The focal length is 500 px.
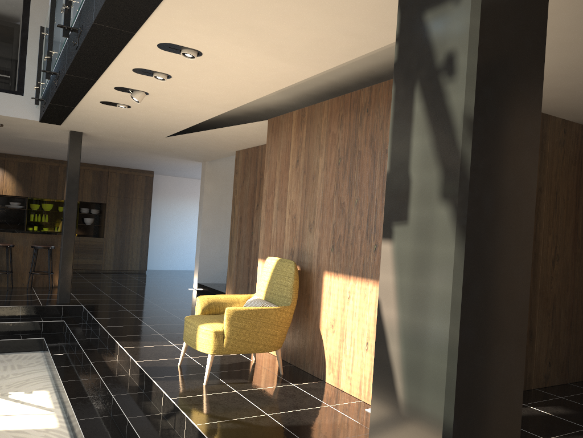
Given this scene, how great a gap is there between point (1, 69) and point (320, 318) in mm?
27935

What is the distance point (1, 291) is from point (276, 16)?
779 cm

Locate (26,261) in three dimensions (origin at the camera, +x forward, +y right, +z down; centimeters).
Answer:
(935, -491, 66)

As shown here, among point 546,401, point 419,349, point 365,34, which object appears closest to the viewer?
point 419,349

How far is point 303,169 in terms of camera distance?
529 centimetres

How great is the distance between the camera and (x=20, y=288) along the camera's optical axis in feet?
30.0

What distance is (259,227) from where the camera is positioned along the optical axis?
782 cm

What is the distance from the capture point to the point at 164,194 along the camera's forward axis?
14447 millimetres

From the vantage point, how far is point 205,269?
1062 cm

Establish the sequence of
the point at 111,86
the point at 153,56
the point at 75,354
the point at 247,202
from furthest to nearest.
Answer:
the point at 247,202
the point at 75,354
the point at 111,86
the point at 153,56

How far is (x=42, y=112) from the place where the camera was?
681 centimetres

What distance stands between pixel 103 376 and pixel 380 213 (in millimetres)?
3147

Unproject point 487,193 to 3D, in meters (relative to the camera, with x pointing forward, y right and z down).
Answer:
(0.76, 0.29, -0.05)

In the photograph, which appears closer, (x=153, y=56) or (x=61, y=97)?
(x=153, y=56)

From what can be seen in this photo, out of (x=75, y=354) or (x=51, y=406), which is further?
(x=75, y=354)

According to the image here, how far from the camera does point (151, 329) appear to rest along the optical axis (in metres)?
6.43

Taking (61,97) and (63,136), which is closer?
(61,97)

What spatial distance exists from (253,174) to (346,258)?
3910 millimetres

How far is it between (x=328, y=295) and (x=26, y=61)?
5.58m

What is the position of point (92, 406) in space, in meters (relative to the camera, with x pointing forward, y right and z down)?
(4.67, -1.84, 1.66)

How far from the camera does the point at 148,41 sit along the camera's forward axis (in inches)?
146

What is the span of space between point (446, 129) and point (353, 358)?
12.6ft

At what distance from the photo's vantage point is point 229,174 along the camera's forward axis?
10784mm
